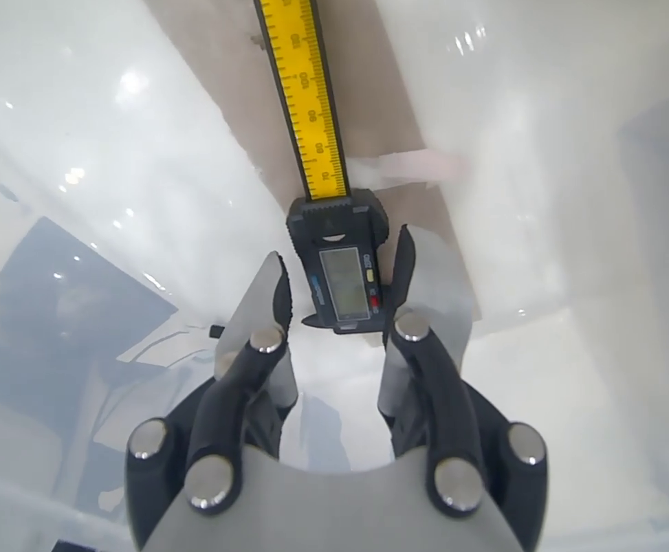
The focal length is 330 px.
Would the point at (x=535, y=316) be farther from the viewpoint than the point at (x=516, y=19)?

yes

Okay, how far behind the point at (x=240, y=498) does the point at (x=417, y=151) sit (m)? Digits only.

0.052

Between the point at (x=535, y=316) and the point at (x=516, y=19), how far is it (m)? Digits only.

0.132

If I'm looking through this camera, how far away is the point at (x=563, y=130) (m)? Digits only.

0.103

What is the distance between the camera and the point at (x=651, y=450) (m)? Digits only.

0.277

